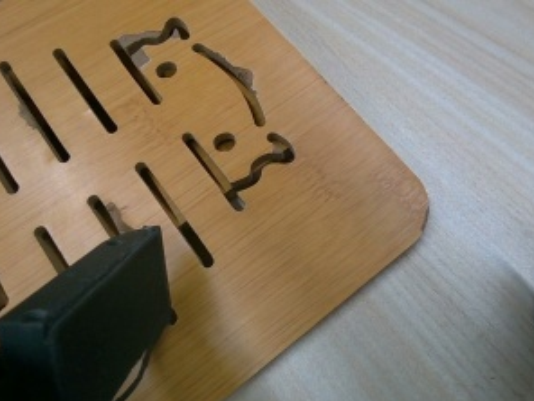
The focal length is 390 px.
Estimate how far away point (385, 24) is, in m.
0.147
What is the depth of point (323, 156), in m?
0.111
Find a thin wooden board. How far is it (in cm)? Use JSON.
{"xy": [331, 219], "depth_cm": 10.5}
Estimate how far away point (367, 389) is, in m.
0.094
